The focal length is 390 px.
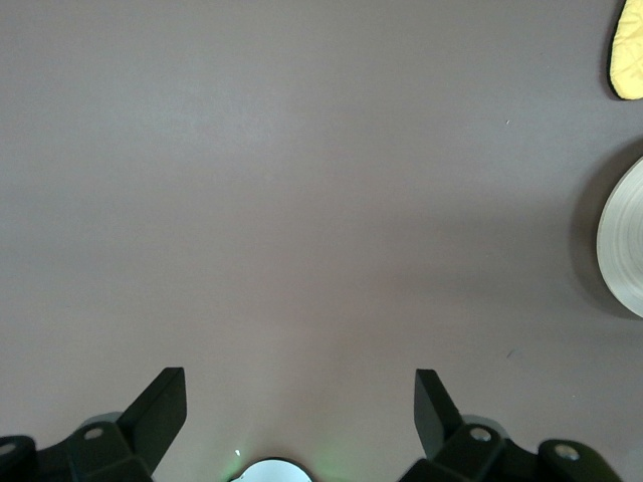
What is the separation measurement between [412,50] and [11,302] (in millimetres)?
786

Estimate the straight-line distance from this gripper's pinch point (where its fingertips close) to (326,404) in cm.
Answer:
57.1

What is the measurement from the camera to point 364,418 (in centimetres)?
69.3

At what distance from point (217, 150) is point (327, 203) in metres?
0.190

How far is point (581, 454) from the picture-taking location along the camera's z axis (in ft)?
0.306

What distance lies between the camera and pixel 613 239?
577 millimetres

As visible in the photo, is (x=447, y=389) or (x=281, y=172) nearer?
(x=281, y=172)

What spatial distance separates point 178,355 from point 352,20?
612mm

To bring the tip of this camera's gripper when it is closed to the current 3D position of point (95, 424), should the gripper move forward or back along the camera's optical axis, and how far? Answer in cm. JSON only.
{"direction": "back", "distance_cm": 5.1}

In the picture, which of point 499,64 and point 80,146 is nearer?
point 499,64

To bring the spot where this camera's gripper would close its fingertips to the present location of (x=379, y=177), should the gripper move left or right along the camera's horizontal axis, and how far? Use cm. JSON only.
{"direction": "right", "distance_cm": 9.5}

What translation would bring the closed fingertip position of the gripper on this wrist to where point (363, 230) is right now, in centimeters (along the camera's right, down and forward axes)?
(7.2, -8.6, 45.8)

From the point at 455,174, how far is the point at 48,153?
2.118 feet

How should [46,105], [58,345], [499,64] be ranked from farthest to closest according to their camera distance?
[58,345]
[46,105]
[499,64]

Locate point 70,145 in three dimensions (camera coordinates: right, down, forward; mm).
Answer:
(-404, -160, 615)

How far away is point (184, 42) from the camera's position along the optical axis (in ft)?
1.887

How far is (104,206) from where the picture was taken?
0.633 m

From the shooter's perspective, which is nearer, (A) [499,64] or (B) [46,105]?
(A) [499,64]

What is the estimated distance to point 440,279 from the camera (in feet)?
2.081

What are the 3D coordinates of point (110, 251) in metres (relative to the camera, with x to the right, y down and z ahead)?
(-0.360, 0.010, 0.649)

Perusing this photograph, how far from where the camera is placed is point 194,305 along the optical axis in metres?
0.663

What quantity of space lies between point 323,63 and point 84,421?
75.9 centimetres

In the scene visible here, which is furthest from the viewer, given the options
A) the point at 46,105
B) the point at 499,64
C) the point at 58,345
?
the point at 58,345

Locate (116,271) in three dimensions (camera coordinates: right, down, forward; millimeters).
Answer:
(-354, 45, 656)

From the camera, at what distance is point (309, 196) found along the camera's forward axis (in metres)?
0.614

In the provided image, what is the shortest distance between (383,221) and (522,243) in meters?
0.225

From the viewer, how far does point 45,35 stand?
0.582 meters
